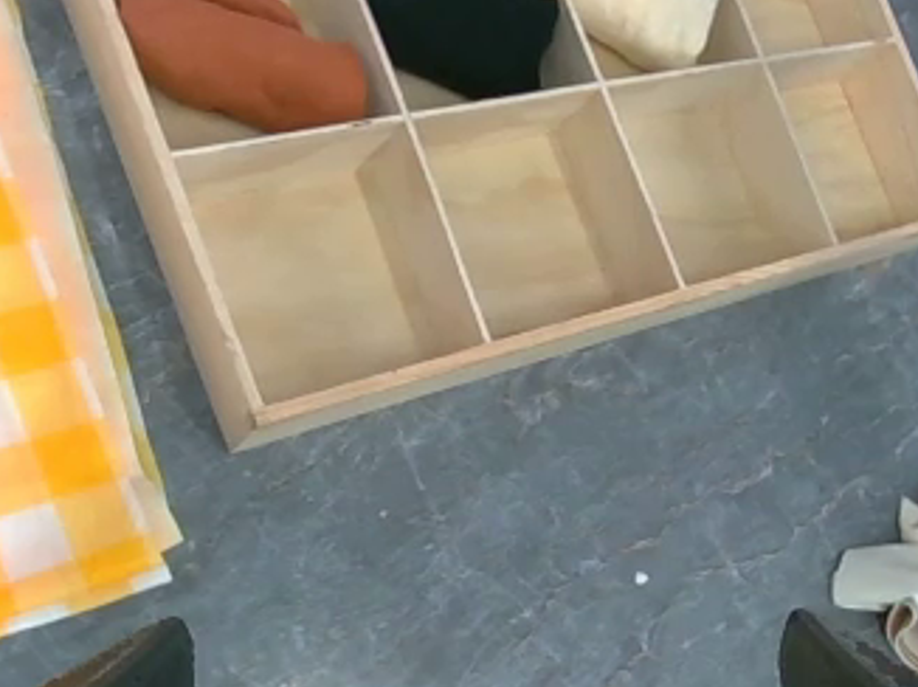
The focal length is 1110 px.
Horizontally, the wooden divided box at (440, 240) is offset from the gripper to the left.
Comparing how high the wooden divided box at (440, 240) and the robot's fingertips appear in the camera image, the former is higher.
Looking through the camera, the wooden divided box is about 48.9 cm away.
